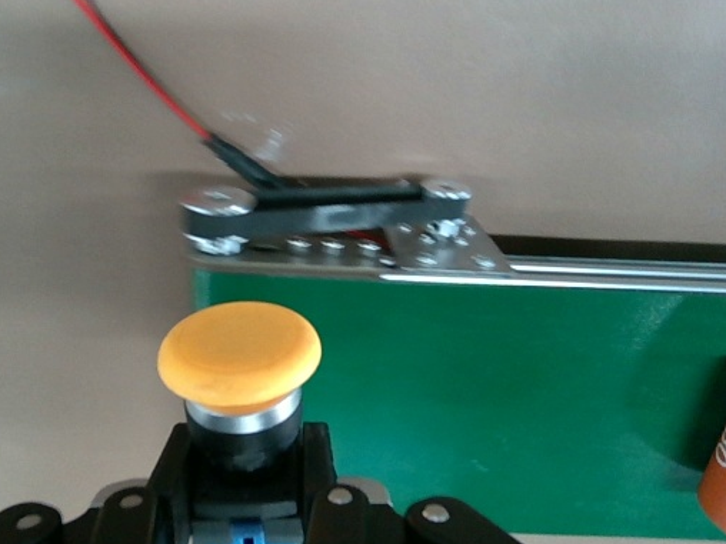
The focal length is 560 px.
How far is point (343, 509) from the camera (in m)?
0.11
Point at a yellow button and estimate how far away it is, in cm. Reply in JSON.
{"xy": [235, 354], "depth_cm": 13.1}
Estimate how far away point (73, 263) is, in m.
0.30
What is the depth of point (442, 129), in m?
0.27
